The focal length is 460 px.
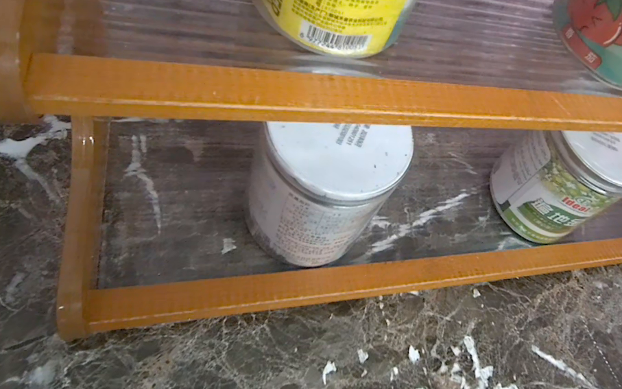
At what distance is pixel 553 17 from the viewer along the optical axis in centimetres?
26.5

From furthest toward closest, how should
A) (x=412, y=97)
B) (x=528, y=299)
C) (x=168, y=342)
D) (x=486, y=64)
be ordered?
(x=528, y=299) > (x=168, y=342) > (x=486, y=64) > (x=412, y=97)

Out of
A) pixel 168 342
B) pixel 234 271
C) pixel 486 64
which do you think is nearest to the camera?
pixel 486 64

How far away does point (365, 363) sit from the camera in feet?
1.04

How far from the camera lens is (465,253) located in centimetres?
33.9

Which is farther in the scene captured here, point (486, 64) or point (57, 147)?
point (57, 147)

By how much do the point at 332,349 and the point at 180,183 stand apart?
0.15 metres

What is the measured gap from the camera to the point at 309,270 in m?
0.31

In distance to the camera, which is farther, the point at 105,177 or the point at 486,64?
the point at 105,177

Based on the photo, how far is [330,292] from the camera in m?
0.31

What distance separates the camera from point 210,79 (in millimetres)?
191

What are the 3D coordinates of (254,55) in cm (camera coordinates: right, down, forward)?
(-2.2, -5.6, 20.3)

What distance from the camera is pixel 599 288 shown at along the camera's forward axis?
14.73 inches

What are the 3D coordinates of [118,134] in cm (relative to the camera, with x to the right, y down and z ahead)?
(-12.7, -4.1, 34.9)

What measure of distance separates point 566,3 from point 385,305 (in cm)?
22.8

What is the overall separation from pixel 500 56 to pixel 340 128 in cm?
9.9

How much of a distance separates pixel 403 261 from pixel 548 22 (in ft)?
0.60

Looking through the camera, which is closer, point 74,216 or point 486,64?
point 486,64

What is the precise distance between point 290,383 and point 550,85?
9.08 inches

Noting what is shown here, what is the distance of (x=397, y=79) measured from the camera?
21.5 cm

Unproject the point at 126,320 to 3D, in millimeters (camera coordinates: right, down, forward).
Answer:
(-95, 62, 280)

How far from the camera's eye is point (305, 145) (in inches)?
9.36

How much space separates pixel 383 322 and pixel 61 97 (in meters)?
0.24
